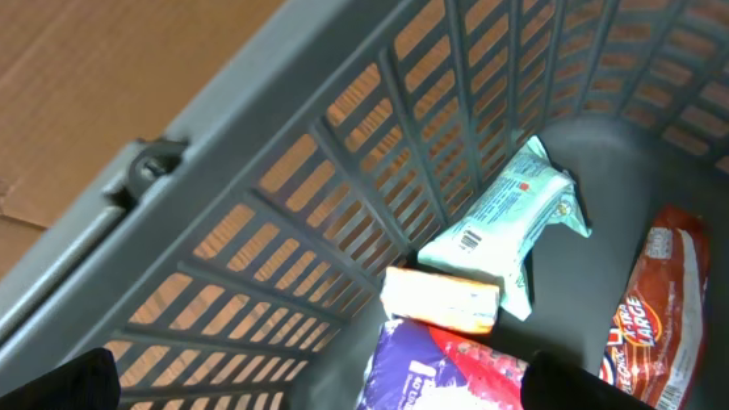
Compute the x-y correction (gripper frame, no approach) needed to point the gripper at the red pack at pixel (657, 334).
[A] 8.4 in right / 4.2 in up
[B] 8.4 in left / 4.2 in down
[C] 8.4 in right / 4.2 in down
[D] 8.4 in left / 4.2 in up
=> C
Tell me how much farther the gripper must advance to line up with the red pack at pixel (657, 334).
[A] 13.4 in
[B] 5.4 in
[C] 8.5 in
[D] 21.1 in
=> B
